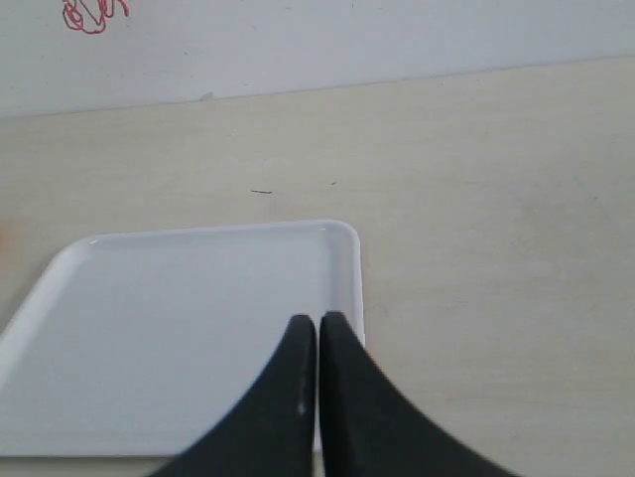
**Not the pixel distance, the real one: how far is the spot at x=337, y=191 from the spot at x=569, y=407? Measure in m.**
0.260 meters

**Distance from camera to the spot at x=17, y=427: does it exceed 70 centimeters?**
No

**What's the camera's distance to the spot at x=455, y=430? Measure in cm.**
27.0 centimeters

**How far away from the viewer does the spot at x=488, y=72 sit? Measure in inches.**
24.9 inches

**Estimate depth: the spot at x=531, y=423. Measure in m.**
0.268 meters

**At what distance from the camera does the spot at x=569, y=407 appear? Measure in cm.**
27.2 centimeters

